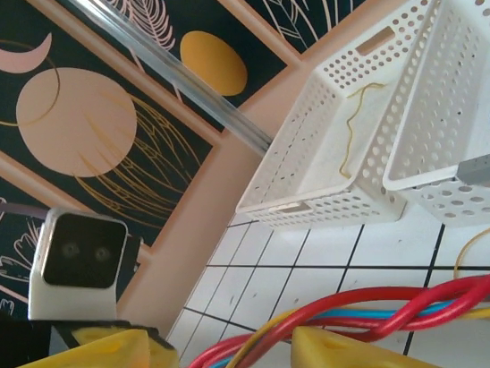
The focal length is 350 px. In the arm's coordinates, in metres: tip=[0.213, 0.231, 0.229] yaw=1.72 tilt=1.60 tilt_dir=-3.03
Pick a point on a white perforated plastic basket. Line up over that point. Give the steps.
White perforated plastic basket: at (446, 131)
Spot straight below the gripper: below the image
Error right in the image: about 0.149 m
Error up in the image: about 0.282 m
Image right, in the arm's axes = (cos(yaw), sin(yaw)) = (cos(1.72), sin(1.72)) = (-0.149, 0.989)
Image up, in the arm's axes = (-sin(yaw), cos(yaw)) = (-0.989, -0.149)
Move = error right * image right + error up * image up = 0.149 * (-0.149, 0.989) + 0.282 * (-0.989, -0.149) = (-0.301, 0.105) m
Target = tip + move = (0.213, 0.231) + (-0.301, 0.105) = (-0.088, 0.336) m
Distance to move = sqrt((-0.301)^2 + 0.105^2) = 0.319 m
Lined up before the move (within 0.02 m)? 0.319 >= 0.02, so no
